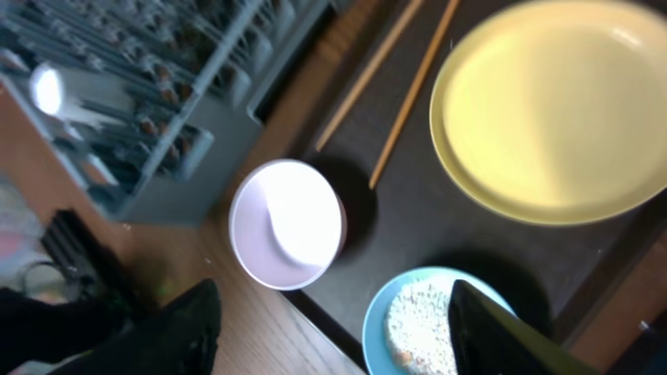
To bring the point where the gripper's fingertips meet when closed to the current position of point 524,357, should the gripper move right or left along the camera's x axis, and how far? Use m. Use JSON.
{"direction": "right", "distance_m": 0.036}

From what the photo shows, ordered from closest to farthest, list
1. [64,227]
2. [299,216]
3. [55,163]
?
[299,216], [64,227], [55,163]

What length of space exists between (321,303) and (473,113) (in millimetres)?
234

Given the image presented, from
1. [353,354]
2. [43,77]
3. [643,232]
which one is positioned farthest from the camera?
[43,77]

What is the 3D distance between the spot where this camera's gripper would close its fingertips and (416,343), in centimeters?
22.8

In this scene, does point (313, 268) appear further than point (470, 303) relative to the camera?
Yes

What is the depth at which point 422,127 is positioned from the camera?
32.2 cm

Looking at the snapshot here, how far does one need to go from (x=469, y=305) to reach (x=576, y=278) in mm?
240

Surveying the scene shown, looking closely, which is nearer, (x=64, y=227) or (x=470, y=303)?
(x=470, y=303)

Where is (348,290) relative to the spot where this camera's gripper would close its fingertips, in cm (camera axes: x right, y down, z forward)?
(1.8, 6.8, 23.7)

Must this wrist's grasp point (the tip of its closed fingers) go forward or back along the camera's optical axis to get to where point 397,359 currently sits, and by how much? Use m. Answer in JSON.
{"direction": "forward", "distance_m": 0.196}

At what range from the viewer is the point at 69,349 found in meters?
0.353

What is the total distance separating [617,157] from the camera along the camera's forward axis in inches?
10.15

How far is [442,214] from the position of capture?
1.005 feet

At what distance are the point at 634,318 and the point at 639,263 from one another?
0.041m

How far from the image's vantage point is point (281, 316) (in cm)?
36.2

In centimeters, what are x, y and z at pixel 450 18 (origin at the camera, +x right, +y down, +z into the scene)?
(11.6, -16.1, 32.3)

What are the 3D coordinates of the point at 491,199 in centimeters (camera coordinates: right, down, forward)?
(13.6, 1.2, 28.4)

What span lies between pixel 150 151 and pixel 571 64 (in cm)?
46.8

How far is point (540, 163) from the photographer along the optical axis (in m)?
0.279

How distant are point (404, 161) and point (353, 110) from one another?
7.7cm

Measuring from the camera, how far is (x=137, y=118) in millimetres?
457

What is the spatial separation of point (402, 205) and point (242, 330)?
229 millimetres

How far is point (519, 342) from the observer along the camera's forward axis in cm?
6.5

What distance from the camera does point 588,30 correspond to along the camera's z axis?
10.77 inches

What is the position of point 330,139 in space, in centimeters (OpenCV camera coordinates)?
(0.1, -4.9, 35.8)

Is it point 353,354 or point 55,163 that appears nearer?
point 353,354
